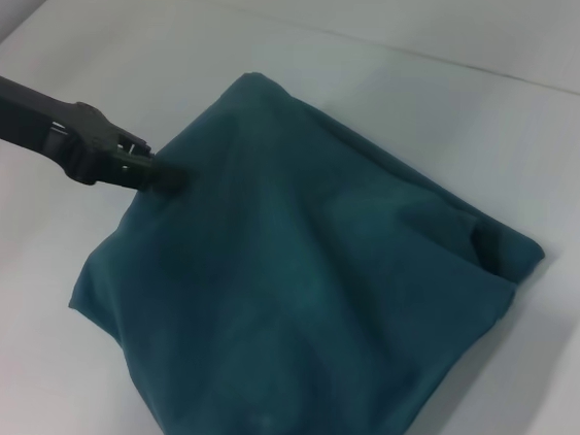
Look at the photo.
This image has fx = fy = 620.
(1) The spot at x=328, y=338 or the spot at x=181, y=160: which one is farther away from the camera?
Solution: The spot at x=181, y=160.
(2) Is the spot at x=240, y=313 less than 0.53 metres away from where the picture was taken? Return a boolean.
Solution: True
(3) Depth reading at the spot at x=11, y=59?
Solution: About 0.765 metres.
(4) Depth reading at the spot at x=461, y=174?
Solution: About 0.438 metres.
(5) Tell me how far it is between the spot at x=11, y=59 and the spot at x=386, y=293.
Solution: About 0.594 metres.
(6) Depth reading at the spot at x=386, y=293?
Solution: About 0.393 metres.
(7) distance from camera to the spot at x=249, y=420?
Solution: About 0.369 metres.
